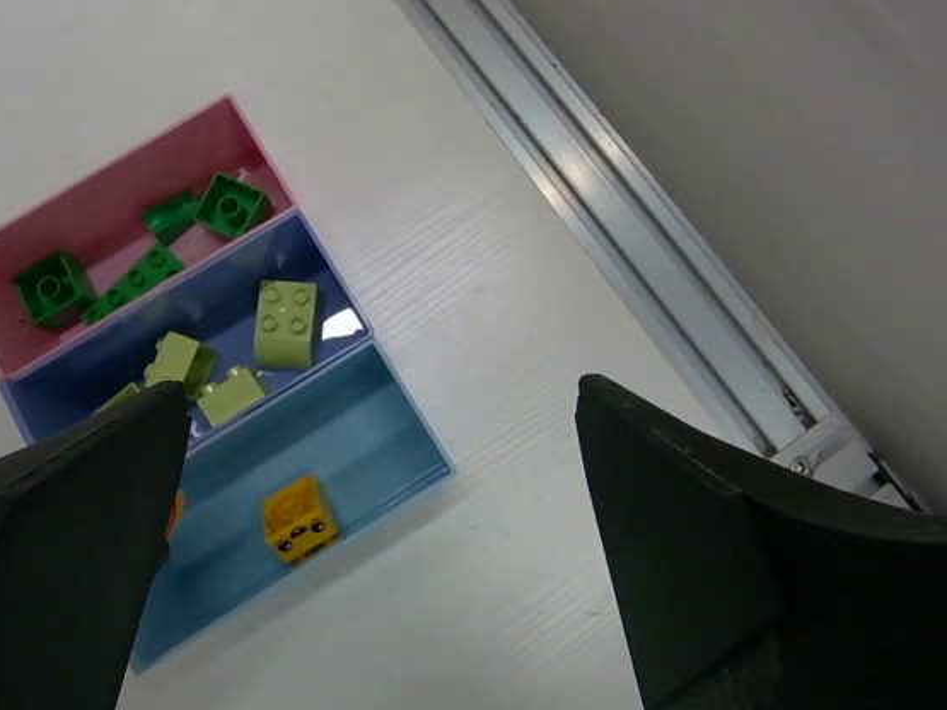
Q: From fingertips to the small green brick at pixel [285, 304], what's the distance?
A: 23.1 cm
